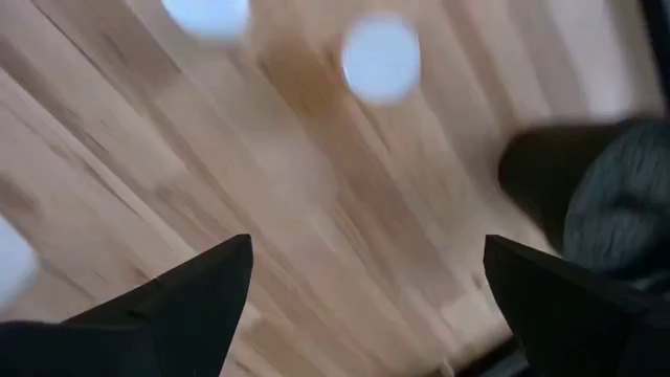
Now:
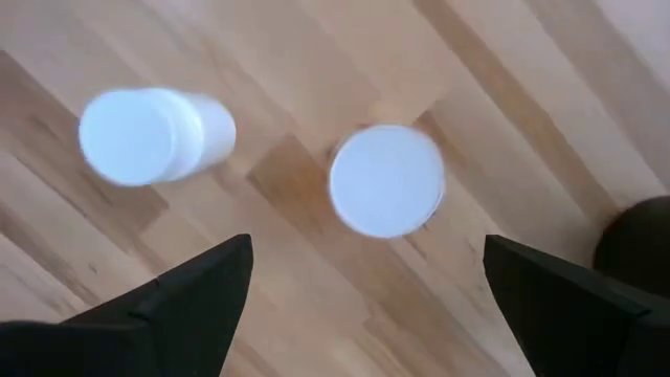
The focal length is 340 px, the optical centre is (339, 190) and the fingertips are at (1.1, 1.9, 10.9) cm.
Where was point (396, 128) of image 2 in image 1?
[393, 25]
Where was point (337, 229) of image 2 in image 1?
[323, 116]
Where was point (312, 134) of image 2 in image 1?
[316, 30]
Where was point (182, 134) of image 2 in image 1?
out of view
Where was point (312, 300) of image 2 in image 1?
[296, 173]
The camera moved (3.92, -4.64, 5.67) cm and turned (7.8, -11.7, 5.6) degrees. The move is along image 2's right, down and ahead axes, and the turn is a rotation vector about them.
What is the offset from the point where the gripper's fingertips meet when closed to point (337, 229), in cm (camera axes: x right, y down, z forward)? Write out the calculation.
Same point in image 1: (323, 116)
Lens distortion: small
Corrected for the turn = (323, 116) rotated by (-7.8, 11.7, -5.6) degrees = (388, 161)
Parallax in y = 161 - 229 = -68 px
Pixels from centre = 161 - 190 = -29 px
Depth = (focal length * move down - pixels from centre * move ahead) / parallax = (340 * (-4.64) - (-29) * 5.67) / (-68) = (-1577.6 - (-164.43)) / (-68) = -1413.17 / (-68) = 20.8 cm
Right of the camera = (x - centre x) * depth / focal length = (337 - 339) * 20.8 / 340 = -0.1 cm
Down from the camera = (y - centre y) * depth / focal length = (229 - 190) * 20.8 / 340 = 2.4 cm
Offset = (right, down, depth) - fingertips = (-0.1, 2.4, 20.8) - (1.1, 1.9, 10.9) = (-1.2, 0.5, 9.9) cm
Between the fingers? no
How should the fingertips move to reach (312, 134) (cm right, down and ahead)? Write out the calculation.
Same point in image 1: (316, 30)
Lens distortion: small
Corrected for the turn = (316, 30) rotated by (-7.8, 11.7, -5.6) degrees = (372, 83)
Parallax in x = 372 - 312 = 60 px
Pixels from centre = 372 - 339 = 33 px
Depth = (focal length * move right - pixels from centre * move ahead) / parallax = (340 * 3.92 - 33 * 5.67) / 60 = (1332.8 - 187.11) / 60 = 1145.69 / 60 = 19.1 cm
Right of the camera = (x - centre x) * depth / focal length = (312 - 339) * 19.1 / 340 = -1.5 cm
Down from the camera = (y - centre y) * depth / focal length = (134 - 190) * 19.1 / 340 = -3.1 cm
Offset = (right, down, depth) - fingertips = (-1.5, -3.1, 19.1) - (1.1, 1.9, 10.9) = (-2.6, -5.0, 8.2) cm
Between the fingers? no
